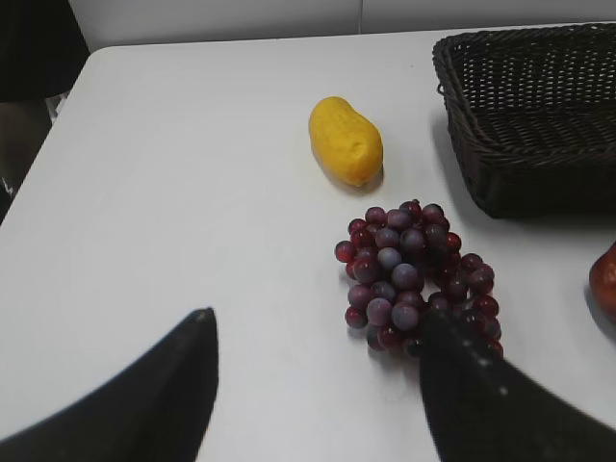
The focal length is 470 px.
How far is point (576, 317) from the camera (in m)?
0.365
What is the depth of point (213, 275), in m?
0.408
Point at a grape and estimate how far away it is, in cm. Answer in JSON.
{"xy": [379, 308], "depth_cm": 32.3}
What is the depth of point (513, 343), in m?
0.353
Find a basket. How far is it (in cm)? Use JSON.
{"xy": [529, 93], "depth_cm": 50.5}
